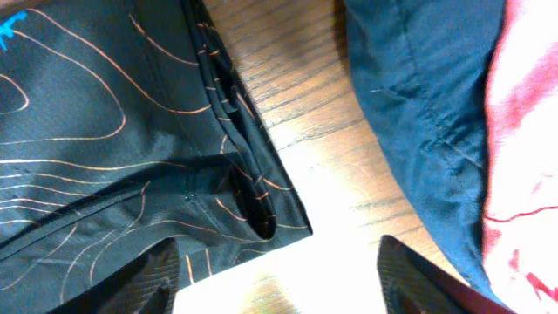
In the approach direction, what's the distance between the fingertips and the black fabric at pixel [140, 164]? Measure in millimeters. ~55 mm
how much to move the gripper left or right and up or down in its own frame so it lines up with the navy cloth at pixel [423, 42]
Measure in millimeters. Right: 52 mm, up: 66 mm
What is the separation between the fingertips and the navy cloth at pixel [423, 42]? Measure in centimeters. ~9.1 cm
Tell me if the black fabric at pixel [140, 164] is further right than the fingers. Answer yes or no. No
